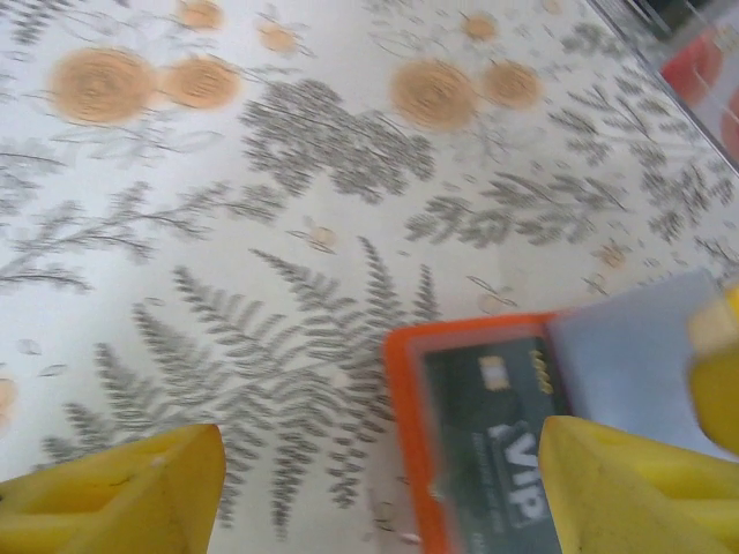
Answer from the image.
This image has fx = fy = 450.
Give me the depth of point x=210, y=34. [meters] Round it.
0.21m
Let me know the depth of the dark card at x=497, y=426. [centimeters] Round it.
15cm
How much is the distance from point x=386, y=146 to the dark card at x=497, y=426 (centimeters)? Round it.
13cm
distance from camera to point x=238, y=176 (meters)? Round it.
0.19m
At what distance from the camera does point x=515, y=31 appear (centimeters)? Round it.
24cm
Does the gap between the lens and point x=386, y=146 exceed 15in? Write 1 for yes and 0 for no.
0
